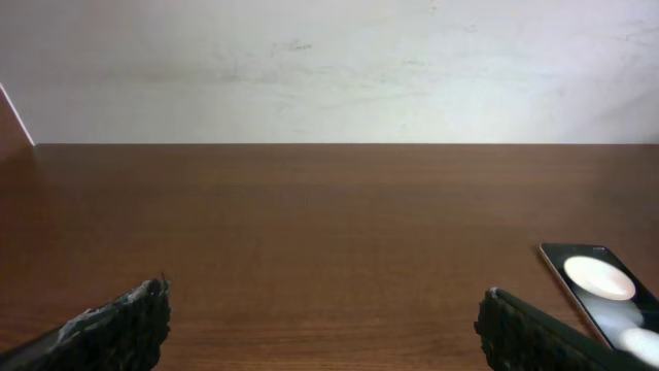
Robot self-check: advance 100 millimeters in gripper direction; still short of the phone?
yes
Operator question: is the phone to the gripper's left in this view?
no
